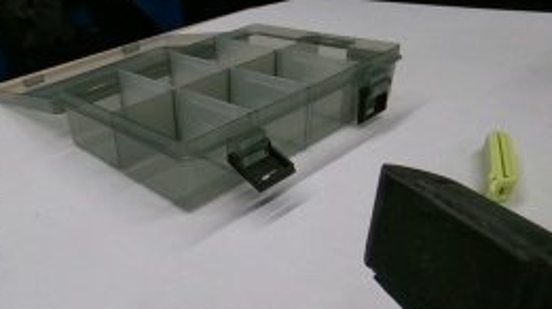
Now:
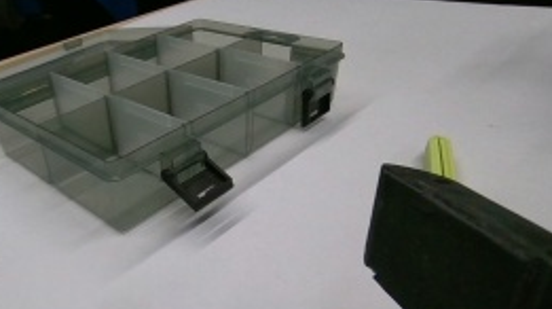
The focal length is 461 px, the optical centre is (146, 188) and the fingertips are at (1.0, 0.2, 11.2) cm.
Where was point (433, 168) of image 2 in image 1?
[493, 161]
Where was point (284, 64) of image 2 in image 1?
[342, 64]
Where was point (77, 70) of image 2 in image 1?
[141, 69]
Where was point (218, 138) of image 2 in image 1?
[277, 132]
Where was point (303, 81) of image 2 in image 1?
[361, 79]
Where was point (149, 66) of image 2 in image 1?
[210, 65]
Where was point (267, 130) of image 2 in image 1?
[324, 125]
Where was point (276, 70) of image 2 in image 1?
[334, 69]
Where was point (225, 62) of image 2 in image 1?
[282, 62]
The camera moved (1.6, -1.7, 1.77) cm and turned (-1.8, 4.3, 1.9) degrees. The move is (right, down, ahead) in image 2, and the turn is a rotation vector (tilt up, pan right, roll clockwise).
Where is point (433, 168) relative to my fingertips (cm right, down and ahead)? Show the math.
In image 1: (493, 161)
Lens distortion: small
Without the rotation = (493, 161) rotated by (1.8, -4.3, -1.9) degrees = (441, 138)
Parallax in y = 138 - 168 = -30 px
Pixels from centre = 138 - 188 = -50 px
Depth = (focal length * move down - pixels from centre * move ahead) / parallax = (461 * (-1.7) - (-50) * 1.77) / (-30) = (-783.7 - (-88.5)) / (-30) = -695.2 / (-30) = 23.2 cm
Right of the camera ≈ 14.6 cm
Down from the camera ≈ -1.0 cm
Offset = (right, down, depth) - fingertips = (14.6, -1.0, 23.2) - (1.0, 0.2, 11.2) = (13.6, -1.2, 12.0) cm
Between the fingers? no
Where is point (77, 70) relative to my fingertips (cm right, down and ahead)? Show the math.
In image 1: (141, 69)
Lens distortion: small
Without the rotation = (141, 69) rotated by (1.8, -4.3, -1.9) degrees = (102, 54)
Parallax in x = 102 - 77 = 25 px
Pixels from centre = 102 - 146 = -44 px
Depth = (focal length * move right - pixels from centre * move ahead) / parallax = (461 * 1.6 - (-44) * 1.77) / 25 = (737.6 - (-77.88)) / 25 = 815.48 / 25 = 32.6 cm
Right of the camera = (x - centre x) * depth / focal length = (77 - 146) * 32.6 / 461 = -4.9 cm
Down from the camera = (y - centre y) * depth / focal length = (70 - 188) * 32.6 / 461 = -8.3 cm
Offset = (right, down, depth) - fingertips = (-4.9, -8.3, 32.6) - (1.0, 0.2, 11.2) = (-5.9, -8.5, 21.4) cm
Between the fingers? no
